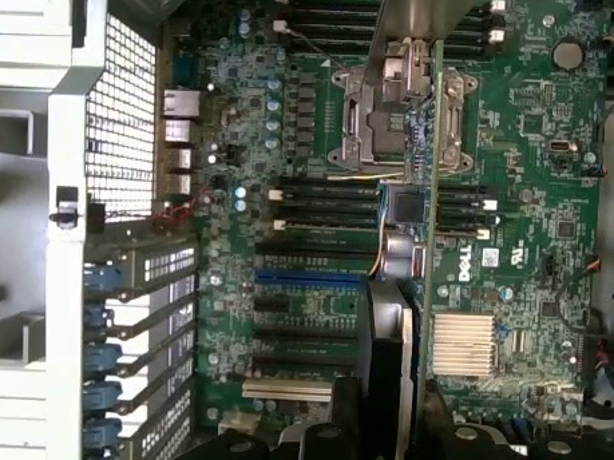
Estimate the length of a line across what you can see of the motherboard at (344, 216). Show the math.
True size ≈ 28.8 cm
Endpoints: (194, 210), (595, 227)
Apparent size = √((595 - 194)² + (227 - 210)²) = 401 px
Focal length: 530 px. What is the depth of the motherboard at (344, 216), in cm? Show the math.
Distance from the camera = focal length · true size / apparent size = 530 · 28.8 / 401 = 38.1 cm
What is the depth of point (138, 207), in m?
0.319
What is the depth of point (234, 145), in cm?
37.1
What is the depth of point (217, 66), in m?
0.374
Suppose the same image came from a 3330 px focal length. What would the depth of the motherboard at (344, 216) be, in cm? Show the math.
Distance from the camera = focal length · true size / apparent size = 3330 · 28.8 / 401 = 239.2 cm
